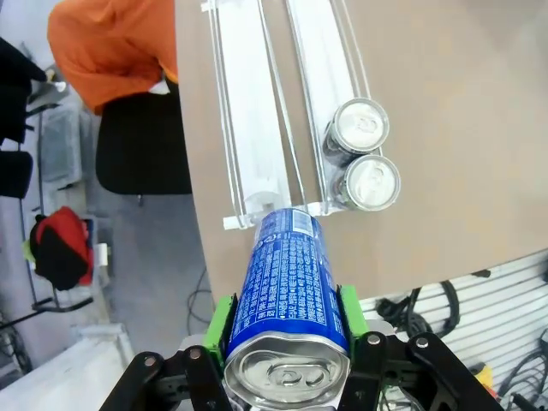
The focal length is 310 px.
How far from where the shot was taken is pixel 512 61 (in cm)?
40.2

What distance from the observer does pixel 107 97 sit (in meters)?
0.85

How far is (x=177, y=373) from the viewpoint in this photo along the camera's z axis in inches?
3.79

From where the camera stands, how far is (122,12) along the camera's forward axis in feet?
2.02

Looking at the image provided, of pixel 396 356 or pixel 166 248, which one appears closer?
pixel 396 356

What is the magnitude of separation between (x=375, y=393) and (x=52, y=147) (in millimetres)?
1709

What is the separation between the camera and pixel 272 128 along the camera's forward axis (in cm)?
42.7

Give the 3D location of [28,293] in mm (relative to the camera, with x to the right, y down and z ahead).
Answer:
(-1437, 411, 1322)

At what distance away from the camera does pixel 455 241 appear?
429mm

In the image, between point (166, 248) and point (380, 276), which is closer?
point (380, 276)

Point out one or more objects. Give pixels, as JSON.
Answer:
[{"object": "white wire-rail dispenser", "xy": [248, 111]}]

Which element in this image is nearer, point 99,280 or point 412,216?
point 412,216

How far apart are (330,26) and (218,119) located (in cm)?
22.8

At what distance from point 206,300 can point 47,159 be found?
1.09 meters

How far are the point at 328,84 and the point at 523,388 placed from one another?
899mm

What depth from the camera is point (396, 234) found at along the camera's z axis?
0.43 m

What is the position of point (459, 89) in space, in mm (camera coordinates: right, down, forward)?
(291, -214, 413)

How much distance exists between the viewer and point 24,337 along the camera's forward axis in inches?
57.84
